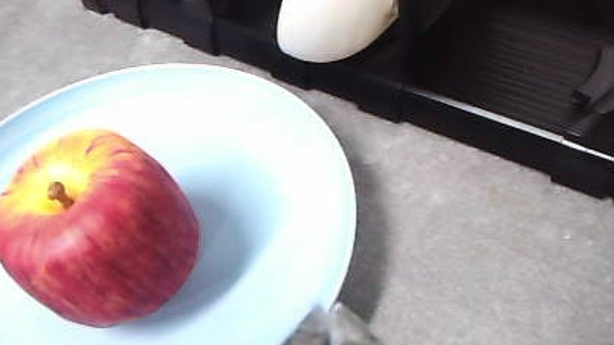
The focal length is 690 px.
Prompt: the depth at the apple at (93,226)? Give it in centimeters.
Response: 23.2 centimeters

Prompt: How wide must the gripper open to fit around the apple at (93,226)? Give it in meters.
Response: 0.072 meters

